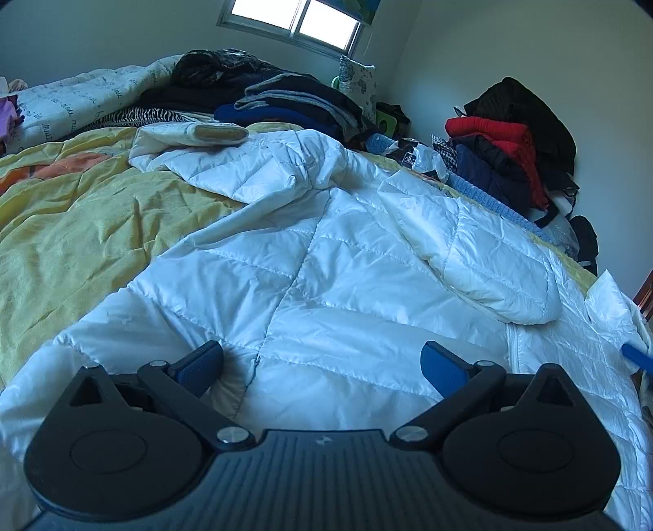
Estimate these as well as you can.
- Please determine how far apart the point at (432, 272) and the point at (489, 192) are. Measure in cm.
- 132.3 centimetres
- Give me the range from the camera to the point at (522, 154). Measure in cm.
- 117.6 centimetres
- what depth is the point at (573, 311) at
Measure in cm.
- 30.2 centimetres
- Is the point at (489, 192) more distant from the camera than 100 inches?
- no
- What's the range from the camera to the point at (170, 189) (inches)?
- 9.7 inches
